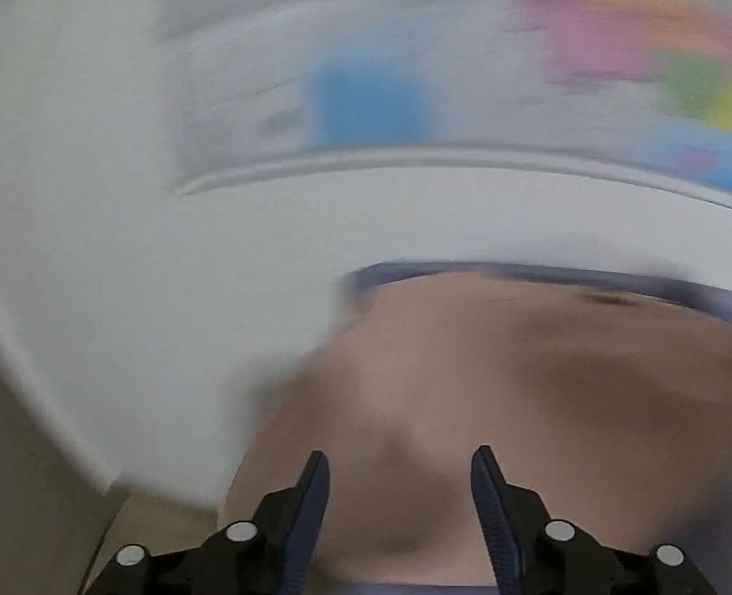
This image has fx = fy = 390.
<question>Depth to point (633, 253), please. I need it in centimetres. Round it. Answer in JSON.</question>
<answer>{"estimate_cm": 30}</answer>
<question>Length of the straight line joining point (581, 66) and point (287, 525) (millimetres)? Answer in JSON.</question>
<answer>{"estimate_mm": 341}</answer>
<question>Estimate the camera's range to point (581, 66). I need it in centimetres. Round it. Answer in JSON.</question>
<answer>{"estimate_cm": 23}</answer>
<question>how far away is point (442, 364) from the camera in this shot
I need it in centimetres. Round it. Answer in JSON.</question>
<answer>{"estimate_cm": 22}</answer>
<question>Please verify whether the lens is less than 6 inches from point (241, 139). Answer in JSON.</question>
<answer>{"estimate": false}</answer>
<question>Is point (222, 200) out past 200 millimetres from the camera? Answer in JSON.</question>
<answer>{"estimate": true}</answer>
